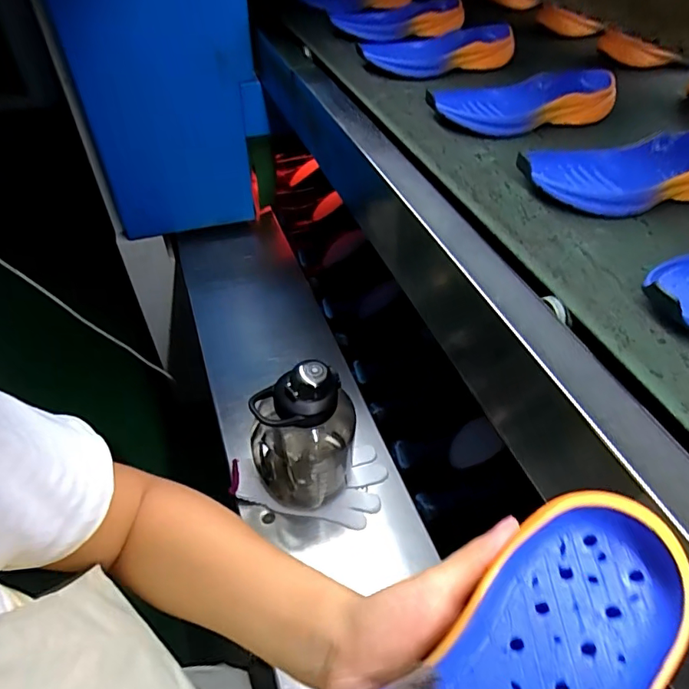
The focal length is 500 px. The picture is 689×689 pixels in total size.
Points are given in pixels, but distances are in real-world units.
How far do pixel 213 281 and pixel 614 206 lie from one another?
0.811m

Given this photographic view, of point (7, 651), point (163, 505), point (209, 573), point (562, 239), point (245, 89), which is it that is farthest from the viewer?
point (245, 89)

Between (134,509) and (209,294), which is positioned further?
(209,294)

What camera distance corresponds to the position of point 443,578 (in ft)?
0.781

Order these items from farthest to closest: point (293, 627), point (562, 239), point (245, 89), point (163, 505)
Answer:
point (245, 89) > point (562, 239) > point (163, 505) > point (293, 627)

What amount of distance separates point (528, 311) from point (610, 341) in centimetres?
6.0

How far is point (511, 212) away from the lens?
1.571ft

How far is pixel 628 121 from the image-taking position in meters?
0.683

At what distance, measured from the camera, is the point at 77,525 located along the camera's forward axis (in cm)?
26.5

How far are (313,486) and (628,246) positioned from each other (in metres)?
0.476

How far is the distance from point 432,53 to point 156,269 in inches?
29.67

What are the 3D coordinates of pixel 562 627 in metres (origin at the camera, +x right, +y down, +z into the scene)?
(0.099, 0.129, 0.226)

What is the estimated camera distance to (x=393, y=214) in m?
1.267

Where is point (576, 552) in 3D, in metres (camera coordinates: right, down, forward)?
(0.112, 0.101, 0.240)

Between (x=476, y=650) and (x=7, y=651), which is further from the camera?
(x=476, y=650)

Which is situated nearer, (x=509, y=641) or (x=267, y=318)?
(x=509, y=641)

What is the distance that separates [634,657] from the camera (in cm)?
21.4

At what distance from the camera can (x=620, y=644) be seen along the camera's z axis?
21.8 cm

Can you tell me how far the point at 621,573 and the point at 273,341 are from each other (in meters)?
0.791

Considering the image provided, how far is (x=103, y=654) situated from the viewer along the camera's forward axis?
23.6 centimetres

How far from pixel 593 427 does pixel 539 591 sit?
0.370 feet

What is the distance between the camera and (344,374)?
85.6 centimetres

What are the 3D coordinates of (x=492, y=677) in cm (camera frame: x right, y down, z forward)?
(6.6, 14.8, 22.1)
